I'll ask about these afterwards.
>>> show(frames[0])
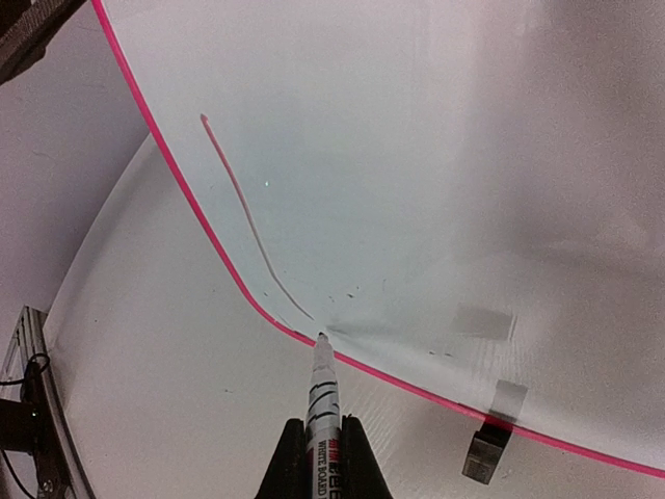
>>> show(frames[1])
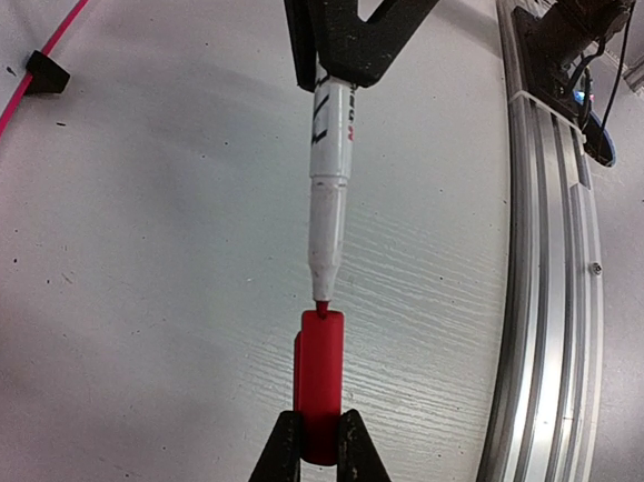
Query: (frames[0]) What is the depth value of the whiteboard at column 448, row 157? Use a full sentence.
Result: The camera is separated from the whiteboard at column 448, row 157 by 64 millimeters.
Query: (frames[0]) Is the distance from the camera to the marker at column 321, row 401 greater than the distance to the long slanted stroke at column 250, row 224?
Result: no
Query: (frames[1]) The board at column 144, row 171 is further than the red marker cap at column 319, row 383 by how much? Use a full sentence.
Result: The range offset of the board at column 144, row 171 beyond the red marker cap at column 319, row 383 is 104 millimeters.
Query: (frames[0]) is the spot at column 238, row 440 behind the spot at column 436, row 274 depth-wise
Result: yes
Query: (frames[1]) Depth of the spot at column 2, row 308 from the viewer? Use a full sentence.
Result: As far as I can tell, the spot at column 2, row 308 is 143 millimeters from the camera.
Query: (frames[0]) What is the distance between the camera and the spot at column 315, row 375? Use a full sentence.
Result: The z-distance from the camera to the spot at column 315, row 375 is 114 millimeters.
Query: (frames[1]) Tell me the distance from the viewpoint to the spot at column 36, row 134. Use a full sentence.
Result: From where the picture was taken, the spot at column 36, row 134 is about 180 millimeters away.
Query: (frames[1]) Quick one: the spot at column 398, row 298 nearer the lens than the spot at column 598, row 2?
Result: yes
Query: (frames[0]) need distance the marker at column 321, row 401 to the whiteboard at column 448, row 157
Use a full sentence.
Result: A straight line from the marker at column 321, row 401 to the whiteboard at column 448, row 157 would be 76 millimeters long.
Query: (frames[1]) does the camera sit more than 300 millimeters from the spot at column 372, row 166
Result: no
